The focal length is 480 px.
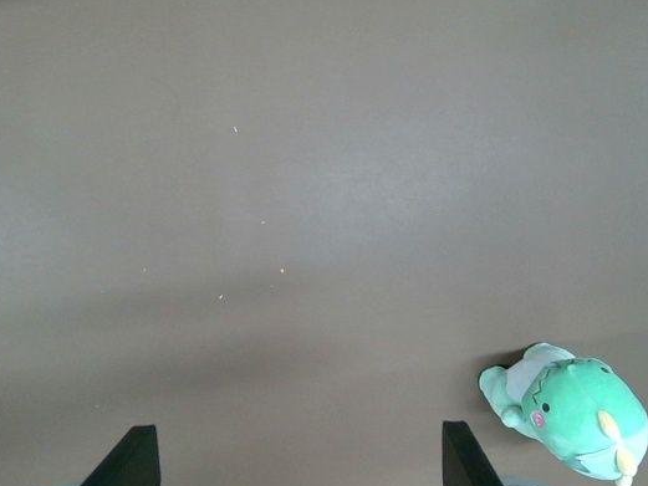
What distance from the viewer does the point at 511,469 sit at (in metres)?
0.600

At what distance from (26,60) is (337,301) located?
462 mm

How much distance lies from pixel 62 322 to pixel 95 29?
0.350 m

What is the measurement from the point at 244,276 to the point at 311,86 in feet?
0.791

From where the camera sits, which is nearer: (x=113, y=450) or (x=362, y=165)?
(x=113, y=450)

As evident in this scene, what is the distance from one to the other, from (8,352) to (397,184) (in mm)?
516

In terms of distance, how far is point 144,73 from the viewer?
57.1 centimetres

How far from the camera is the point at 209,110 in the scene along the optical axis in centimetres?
57.5

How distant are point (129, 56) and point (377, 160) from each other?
12.41 inches

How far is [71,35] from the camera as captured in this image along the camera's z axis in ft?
1.862

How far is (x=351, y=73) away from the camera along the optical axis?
57.5 cm

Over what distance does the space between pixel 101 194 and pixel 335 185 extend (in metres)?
0.279

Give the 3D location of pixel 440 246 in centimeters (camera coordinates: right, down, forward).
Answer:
(14.3, 0.5, 58.7)

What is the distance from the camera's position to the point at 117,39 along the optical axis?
1.865ft

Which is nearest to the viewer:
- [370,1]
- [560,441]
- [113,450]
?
[113,450]

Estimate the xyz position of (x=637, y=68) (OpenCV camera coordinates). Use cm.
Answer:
(38.2, -21.2, 58.0)

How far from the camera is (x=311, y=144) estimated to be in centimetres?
57.9

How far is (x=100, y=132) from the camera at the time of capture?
22.60 inches

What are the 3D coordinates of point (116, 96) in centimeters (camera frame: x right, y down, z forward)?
(-24.4, -17.3, 57.2)

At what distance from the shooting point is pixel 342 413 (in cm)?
59.5

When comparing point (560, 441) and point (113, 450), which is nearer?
point (113, 450)

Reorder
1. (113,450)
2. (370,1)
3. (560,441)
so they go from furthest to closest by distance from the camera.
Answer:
(370,1), (560,441), (113,450)

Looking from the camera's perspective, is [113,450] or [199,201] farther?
[199,201]
